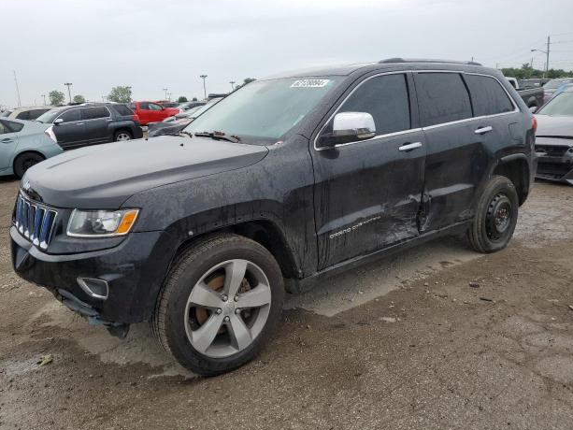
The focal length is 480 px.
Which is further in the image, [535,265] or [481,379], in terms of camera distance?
[535,265]

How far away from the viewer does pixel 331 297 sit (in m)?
3.95

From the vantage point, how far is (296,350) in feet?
10.3

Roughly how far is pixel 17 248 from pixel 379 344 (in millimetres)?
2336

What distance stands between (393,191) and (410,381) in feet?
4.63

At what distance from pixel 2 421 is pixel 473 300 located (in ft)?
10.7

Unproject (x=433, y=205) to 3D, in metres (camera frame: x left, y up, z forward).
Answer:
(-1.20, 0.08, 3.97)

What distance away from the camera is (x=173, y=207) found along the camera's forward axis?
101 inches

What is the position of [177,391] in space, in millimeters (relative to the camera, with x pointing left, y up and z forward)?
(628, -1011, 2771)

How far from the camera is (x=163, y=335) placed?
2.64 meters

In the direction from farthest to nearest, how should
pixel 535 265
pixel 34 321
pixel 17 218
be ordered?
pixel 535 265 > pixel 34 321 > pixel 17 218

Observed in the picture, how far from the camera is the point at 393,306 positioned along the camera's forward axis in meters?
3.75

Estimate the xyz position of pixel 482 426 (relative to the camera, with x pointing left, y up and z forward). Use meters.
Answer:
(-0.96, -1.04, 2.37)

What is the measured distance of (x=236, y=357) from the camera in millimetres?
2899

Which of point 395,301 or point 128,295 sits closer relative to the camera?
point 128,295

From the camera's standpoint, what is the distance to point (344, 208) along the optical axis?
3.30 meters

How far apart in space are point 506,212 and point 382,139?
198 cm

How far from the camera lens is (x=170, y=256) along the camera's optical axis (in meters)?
2.60

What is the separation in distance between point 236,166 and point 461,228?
8.21 feet

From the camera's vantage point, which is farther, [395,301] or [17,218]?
[395,301]

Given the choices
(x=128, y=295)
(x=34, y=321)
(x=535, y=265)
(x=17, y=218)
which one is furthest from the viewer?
(x=535, y=265)

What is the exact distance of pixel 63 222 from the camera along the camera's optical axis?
255 cm

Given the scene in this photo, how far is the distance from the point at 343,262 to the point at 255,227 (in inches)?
30.1
